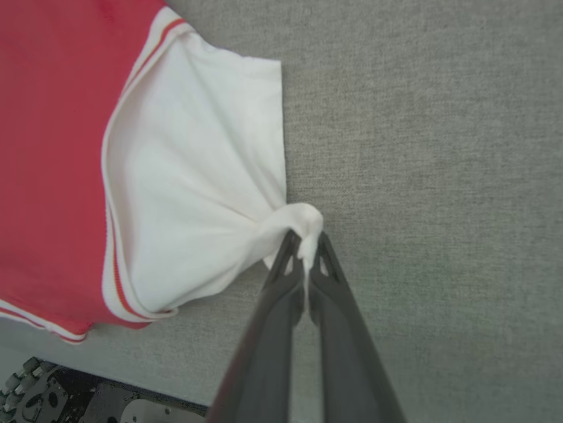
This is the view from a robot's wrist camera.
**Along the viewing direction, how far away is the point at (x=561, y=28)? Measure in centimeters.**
Around 10.3 centimeters.

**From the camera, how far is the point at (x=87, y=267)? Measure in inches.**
Its depth is about 6.6 inches.

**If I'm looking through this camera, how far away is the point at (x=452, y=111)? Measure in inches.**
Roughly 4.6 inches from the viewpoint.

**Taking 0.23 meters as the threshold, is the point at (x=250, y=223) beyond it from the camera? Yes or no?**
No

